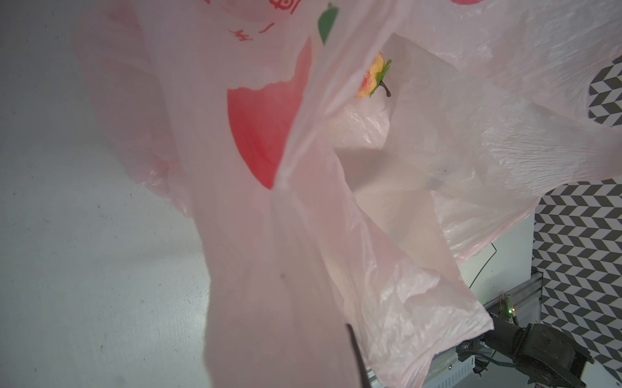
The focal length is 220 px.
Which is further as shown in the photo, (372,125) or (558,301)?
(558,301)

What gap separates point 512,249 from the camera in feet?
1.778

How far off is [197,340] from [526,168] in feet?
1.201

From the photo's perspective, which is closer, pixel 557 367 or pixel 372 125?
pixel 372 125

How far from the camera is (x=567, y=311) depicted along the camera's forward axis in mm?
575

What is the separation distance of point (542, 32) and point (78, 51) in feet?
1.077

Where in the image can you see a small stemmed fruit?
(372,80)

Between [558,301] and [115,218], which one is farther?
[558,301]

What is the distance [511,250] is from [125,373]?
741 millimetres

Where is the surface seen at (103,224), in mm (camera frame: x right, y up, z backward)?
(-186, -18, -185)

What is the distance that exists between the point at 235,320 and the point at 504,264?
2.165 ft

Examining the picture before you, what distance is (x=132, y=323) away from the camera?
0.200m

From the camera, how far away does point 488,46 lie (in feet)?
0.508

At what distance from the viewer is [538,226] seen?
603mm

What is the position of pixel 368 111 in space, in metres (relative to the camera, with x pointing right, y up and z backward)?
(0.050, 0.091, -0.235)

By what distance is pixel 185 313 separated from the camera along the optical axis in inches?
8.69

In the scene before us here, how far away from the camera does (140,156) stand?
191 millimetres

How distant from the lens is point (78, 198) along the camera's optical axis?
0.578ft
